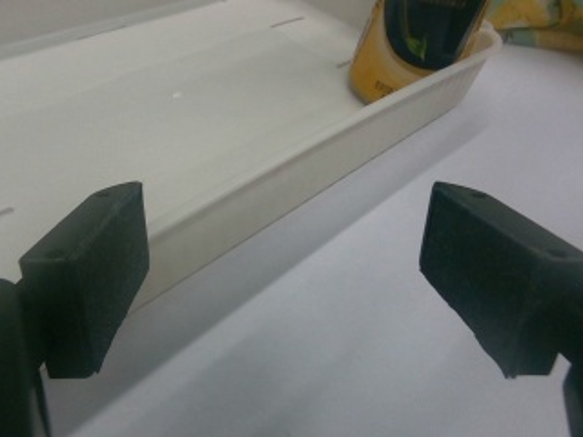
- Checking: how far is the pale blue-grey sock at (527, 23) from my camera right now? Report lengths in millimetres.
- I'd need a view that shows the pale blue-grey sock, and this one doesn't.
- i need the depth for the shallow white tray at (303, 172)
Report lengths in millimetres.
- About 156 mm.
